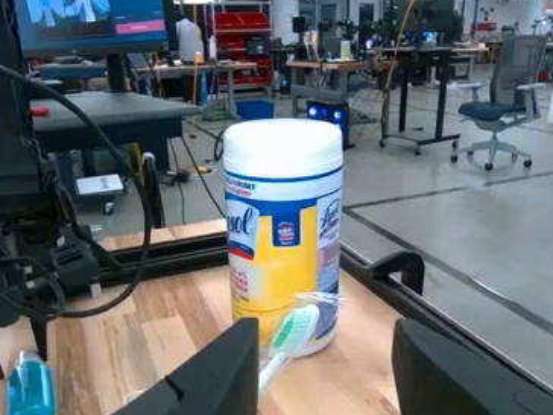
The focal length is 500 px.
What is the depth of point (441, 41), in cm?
477.1
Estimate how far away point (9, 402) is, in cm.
40.3
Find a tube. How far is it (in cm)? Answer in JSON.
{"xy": [29, 389], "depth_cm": 40.8}
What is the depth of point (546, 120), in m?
5.956
